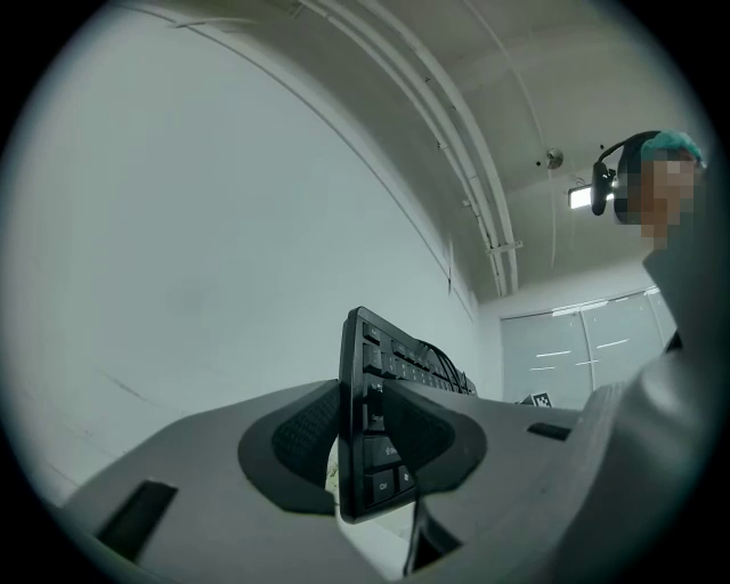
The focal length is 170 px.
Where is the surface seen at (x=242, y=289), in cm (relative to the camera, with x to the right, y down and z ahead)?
(-27.1, -0.5, 32.8)

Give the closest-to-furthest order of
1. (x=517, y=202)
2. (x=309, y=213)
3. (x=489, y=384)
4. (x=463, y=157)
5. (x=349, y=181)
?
(x=309, y=213), (x=349, y=181), (x=463, y=157), (x=489, y=384), (x=517, y=202)

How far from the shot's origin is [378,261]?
0.702 meters

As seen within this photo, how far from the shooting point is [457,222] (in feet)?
7.521

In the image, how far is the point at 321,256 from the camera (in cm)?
50.0

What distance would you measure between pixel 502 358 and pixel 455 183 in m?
2.424

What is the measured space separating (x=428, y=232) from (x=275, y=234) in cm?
116.6

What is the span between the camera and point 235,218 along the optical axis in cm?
33.2

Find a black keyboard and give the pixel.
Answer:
(371, 434)

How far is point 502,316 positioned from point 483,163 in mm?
2065

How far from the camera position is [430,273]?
3.635 feet

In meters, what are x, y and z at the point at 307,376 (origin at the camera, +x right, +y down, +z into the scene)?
(-0.150, 0.217, 0.397)

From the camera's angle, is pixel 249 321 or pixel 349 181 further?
pixel 349 181

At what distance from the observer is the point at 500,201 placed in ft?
3.952

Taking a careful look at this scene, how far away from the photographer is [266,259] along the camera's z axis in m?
0.379

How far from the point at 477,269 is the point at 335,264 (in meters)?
3.119

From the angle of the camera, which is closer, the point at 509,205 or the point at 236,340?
the point at 236,340

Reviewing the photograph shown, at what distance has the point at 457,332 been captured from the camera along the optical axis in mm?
1342
